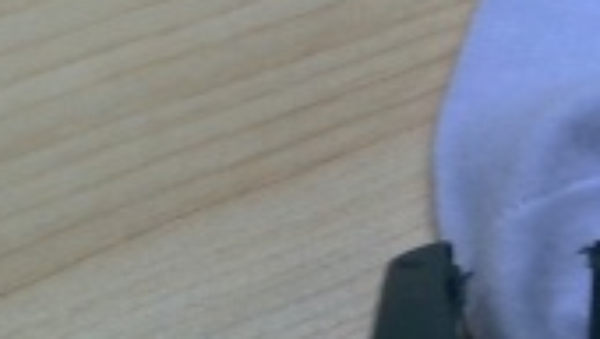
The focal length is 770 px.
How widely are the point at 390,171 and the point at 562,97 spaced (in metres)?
0.033

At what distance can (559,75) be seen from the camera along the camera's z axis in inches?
4.94

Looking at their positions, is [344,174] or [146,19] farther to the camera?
[146,19]

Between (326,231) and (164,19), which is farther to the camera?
(164,19)

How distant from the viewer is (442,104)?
130 mm

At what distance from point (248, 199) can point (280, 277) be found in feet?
0.049

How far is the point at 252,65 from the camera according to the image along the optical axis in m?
0.142

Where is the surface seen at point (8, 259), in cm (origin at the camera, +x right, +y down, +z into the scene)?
(-4.4, 1.5, 12.9)

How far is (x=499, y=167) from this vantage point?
102 mm

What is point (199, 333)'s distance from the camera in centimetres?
11.8

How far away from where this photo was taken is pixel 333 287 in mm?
119

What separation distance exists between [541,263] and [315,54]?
0.207ft

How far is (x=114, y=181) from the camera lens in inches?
5.25

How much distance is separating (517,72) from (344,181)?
3.5cm

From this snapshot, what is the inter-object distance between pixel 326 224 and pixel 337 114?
2.1 cm

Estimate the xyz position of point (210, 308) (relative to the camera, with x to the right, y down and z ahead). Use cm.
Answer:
(-1.3, 2.1, 12.0)

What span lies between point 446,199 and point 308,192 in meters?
0.023

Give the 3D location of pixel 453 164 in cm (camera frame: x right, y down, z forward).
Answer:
(2.5, -0.1, 12.4)

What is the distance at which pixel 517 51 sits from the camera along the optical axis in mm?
132

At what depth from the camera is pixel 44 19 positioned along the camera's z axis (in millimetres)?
152

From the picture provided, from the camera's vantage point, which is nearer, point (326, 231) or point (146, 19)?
point (326, 231)
